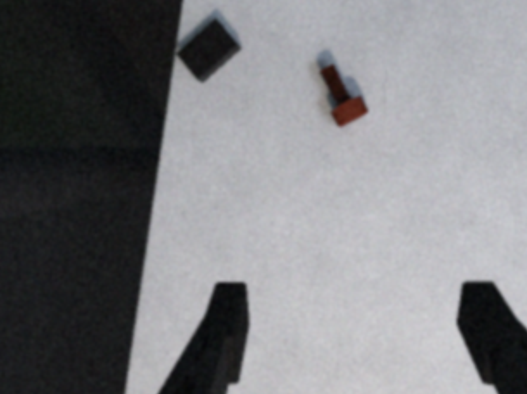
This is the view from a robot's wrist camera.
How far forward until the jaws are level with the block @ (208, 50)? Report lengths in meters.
about 0.295 meters
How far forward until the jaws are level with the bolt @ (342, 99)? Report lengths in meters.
about 0.266 meters
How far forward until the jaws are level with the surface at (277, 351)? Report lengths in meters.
about 0.216 meters
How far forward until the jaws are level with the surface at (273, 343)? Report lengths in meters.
about 0.218 meters
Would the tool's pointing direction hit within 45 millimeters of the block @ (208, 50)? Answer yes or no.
no
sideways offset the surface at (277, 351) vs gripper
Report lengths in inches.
1.6 inches left
